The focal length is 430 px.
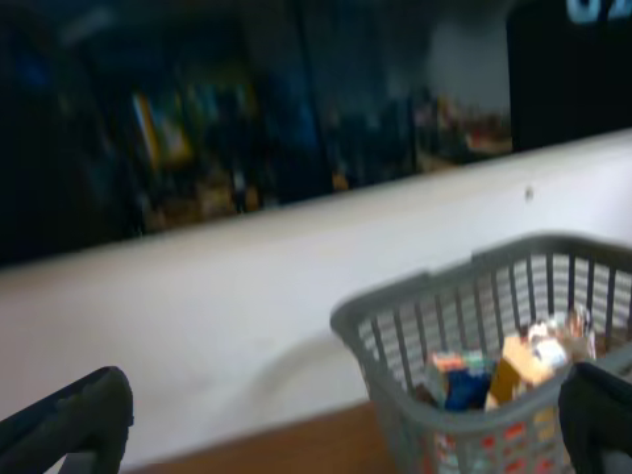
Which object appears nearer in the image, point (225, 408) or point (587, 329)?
point (587, 329)

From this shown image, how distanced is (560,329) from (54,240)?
0.829 meters

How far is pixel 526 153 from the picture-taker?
31.02 inches

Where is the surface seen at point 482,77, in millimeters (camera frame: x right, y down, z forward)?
(300, -288, 743)

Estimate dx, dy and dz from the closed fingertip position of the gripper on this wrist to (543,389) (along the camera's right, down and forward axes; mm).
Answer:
(197, 103, 272)

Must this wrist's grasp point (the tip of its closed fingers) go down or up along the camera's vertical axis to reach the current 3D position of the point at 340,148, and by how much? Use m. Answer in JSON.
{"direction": "up", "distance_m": 0.189}

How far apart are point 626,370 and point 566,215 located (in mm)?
428

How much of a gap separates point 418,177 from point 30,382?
0.735 meters

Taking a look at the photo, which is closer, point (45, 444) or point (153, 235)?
point (45, 444)

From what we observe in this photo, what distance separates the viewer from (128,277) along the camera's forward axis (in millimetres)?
702

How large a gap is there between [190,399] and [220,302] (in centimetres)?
19.1

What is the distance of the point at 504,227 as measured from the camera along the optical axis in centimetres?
75.8

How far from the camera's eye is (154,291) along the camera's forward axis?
713mm

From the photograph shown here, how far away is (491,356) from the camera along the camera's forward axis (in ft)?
2.311

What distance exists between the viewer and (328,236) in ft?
2.373

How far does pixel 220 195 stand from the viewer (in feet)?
2.442

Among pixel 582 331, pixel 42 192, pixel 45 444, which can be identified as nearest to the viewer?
pixel 45 444

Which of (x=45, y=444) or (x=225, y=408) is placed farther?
(x=225, y=408)

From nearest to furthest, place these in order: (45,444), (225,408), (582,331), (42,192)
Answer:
(45,444) < (582,331) < (42,192) < (225,408)

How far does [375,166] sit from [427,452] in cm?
48.7

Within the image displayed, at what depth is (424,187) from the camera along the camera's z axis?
0.750 metres

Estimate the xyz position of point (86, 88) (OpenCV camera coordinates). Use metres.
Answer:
(-0.347, -0.225, 0.679)

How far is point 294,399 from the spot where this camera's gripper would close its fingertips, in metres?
0.752

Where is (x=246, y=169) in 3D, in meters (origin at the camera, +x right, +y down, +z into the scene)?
(-0.115, -0.115, 0.739)

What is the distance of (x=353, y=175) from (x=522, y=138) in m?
0.333

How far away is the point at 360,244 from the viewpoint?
2.406ft

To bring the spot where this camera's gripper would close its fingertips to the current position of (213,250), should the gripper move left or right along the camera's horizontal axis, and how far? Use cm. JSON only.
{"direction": "left", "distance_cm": 17.0}
